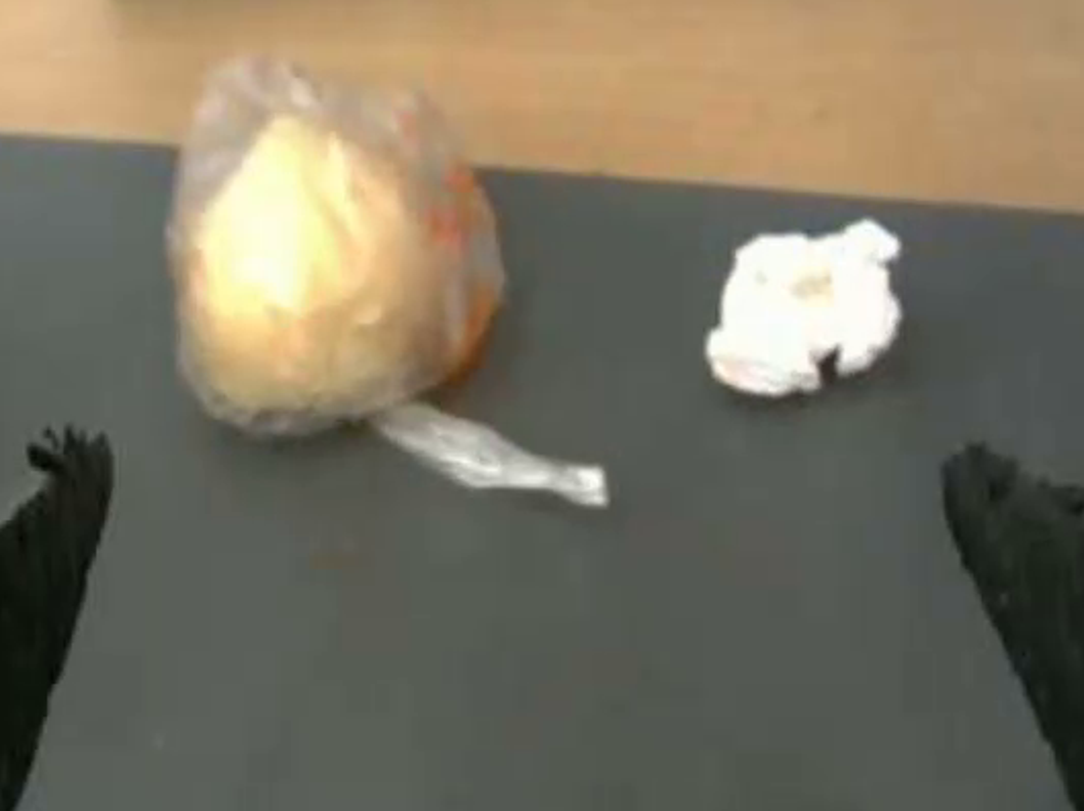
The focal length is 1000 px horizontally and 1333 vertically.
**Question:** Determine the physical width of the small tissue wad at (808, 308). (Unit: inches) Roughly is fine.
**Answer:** 2

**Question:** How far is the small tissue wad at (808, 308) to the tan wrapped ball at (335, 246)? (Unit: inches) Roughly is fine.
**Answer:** 5

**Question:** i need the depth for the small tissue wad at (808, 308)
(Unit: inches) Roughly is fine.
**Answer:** 11

